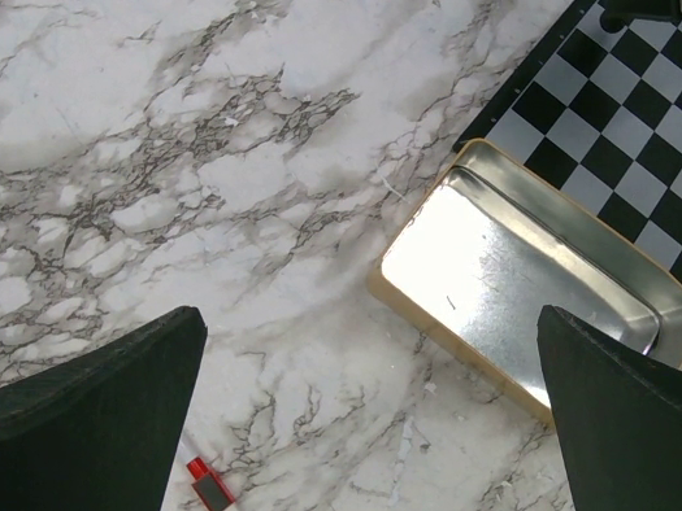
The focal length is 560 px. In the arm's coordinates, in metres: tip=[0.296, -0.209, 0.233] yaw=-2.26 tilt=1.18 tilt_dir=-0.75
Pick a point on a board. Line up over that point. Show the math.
Board: at (660, 114)
Going straight down, the gripper lands at: (325, 379)
Offset right in the image ≈ 0.245 m
Offset up in the image ≈ 0.198 m
Image right, in the arm's axes = (cos(yaw), sin(yaw)) = (cos(-2.26), sin(-2.26)) = (-0.636, -0.772)
Image up, in the arm's axes = (-sin(yaw), cos(yaw)) = (0.772, -0.636)
Move = offset right · image right + offset up · image up = 0.245 · (-0.636, -0.772) + 0.198 · (0.772, -0.636) = (-0.003, -0.315) m
Target = tip + move = (0.296, -0.209) + (-0.003, -0.315) = (0.293, -0.524) m
Length of the move = √((-0.003)² + (-0.315)²) = 0.315 m
Already lined up (within 0.02 m)? 0.315 ≥ 0.02, so no
